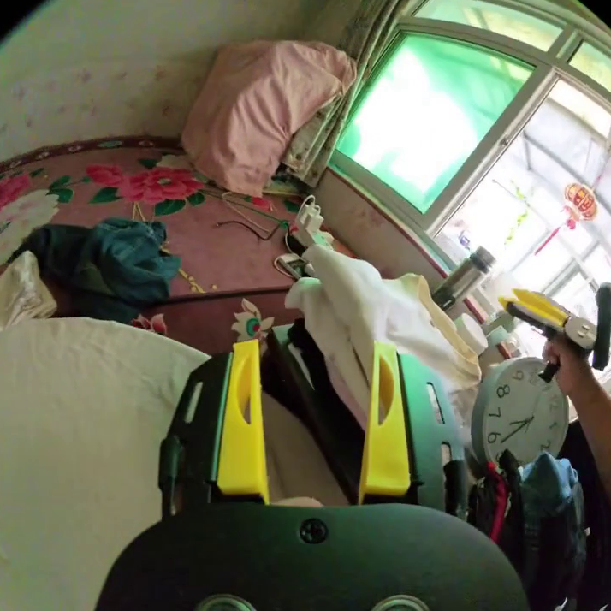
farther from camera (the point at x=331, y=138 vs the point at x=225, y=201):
the point at x=331, y=138
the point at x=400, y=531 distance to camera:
1.4 inches
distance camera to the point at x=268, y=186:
52.1 inches
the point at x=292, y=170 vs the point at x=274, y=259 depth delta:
18.3 inches
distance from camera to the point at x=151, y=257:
19.2 inches
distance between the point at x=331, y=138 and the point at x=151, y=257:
50.7 inches
